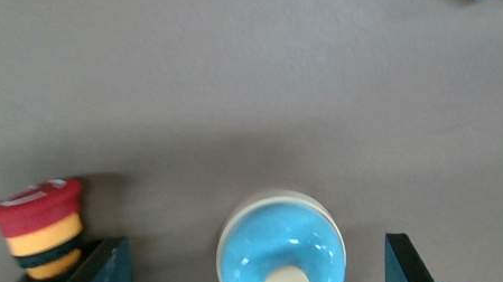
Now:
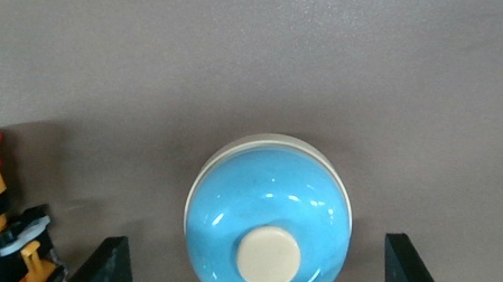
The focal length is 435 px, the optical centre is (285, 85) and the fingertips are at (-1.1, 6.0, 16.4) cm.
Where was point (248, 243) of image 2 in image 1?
[271, 279]
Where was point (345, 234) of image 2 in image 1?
[342, 269]
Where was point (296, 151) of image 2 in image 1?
[304, 206]
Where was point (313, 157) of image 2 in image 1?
[316, 210]
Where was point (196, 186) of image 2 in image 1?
[229, 229]
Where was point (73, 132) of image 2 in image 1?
[132, 181]
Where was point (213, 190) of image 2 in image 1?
[243, 236]
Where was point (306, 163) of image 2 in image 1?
[312, 216]
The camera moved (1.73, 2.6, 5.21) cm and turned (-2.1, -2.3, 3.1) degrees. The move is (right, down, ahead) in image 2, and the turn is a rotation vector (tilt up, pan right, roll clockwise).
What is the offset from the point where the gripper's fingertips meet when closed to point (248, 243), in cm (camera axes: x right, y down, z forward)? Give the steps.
In image 1: (271, 279)
Lens distortion: small
With the camera's turn undone = (271, 279) rotated by (2.1, 2.3, -3.1) degrees = (298, 260)
Shift in x = 298 − 248 = 50 px
Pixels from centre = 298 − 285 = 13 px
Depth = (focal length × move right − pixels from centre × move ahead) ÷ shift = (435 × 1.73 − 13 × 5.21) ÷ 50 = (752.55 − 67.73) ÷ 50 = 684.82 ÷ 50 = 13.7 cm
Right of the camera = (x − centre x) × depth ÷ focal length = (248 − 285) × 13.7 ÷ 435 = -1.2 cm
Down from the camera = (y − centre y) × depth ÷ focal length = (243 − 85) × 13.7 ÷ 435 = 5.0 cm
From the fingertips = (right, down, depth) − fingertips = (-1.2, 5.0, 13.7) − (-1.1, 6.0, 16.4) = (-0.1, -1.0, -2.7) cm
Between the fingers? maybe
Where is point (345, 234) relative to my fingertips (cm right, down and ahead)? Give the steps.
In image 1: (342, 269)
Lens distortion: small
With the camera's turn undone = (342, 269) rotated by (2.1, 2.3, -3.1) degrees = (368, 248)
Shift in x = 368 − 345 = 23 px
Pixels from centre = 368 − 285 = 83 px
Depth = (focal length × move right − pixels from centre × move ahead) ÷ shift = (435 × 1.73 − 83 × 5.21) ÷ 23 = (752.55 − 432.43) ÷ 23 = 320.12 ÷ 23 = 13.9 cm
Right of the camera = (x − centre x) × depth ÷ focal length = (345 − 285) × 13.9 ÷ 435 = 1.9 cm
Down from the camera = (y − centre y) × depth ÷ focal length = (234 − 85) × 13.9 ÷ 435 = 4.8 cm
From the fingertips = (right, down, depth) − fingertips = (1.9, 4.8, 13.9) − (-1.1, 6.0, 16.4) = (3.0, -1.2, -2.5) cm
Between the fingers? maybe
